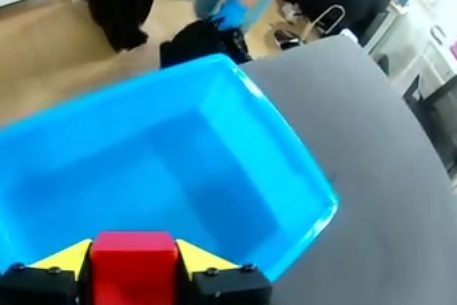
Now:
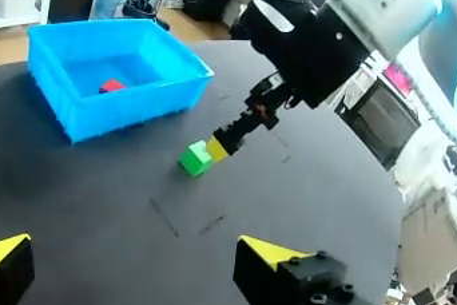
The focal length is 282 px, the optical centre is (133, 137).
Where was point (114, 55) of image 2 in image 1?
[157, 125]
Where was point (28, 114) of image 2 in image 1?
hidden
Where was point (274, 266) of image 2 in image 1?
on the gripper
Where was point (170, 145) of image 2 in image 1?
out of view
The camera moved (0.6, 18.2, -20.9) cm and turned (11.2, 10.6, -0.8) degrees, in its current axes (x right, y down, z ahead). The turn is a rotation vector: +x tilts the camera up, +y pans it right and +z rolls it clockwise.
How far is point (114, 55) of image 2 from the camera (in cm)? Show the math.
In image 1: (157, 125)
Lens distortion: small
Corrected for the turn = (157, 125) rotated by (-11.2, -10.6, 0.8) degrees = (104, 181)
Parallax in y = 181 - 55 = 126 px
Pixels from centre = 181 - 137 = 44 px
Depth = (focal length · move down - pixels from centre · move ahead) / parallax = (282 · 18.2 - 44 · (-20.9)) / 126 = (5132.4 - (-919.6)) / 126 = 6052 / 126 = 48.0 cm
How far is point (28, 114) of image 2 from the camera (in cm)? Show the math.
In image 1: hidden, so can't triangulate
Depth by eye ≈ 34.2 cm
